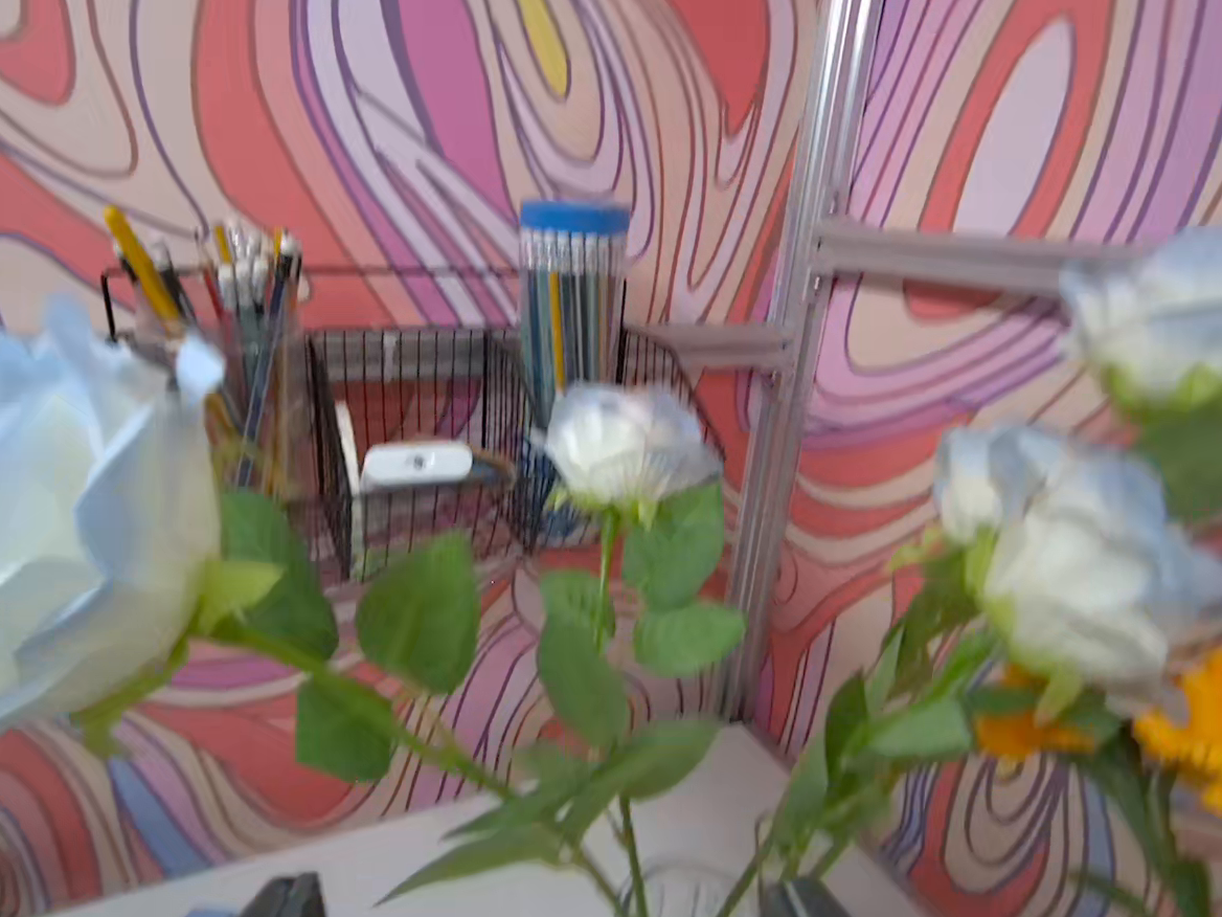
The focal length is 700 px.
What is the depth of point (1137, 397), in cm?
25.0
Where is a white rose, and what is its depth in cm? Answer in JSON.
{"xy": [628, 447], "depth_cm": 32.3}
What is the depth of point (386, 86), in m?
0.470
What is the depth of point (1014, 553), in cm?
20.3
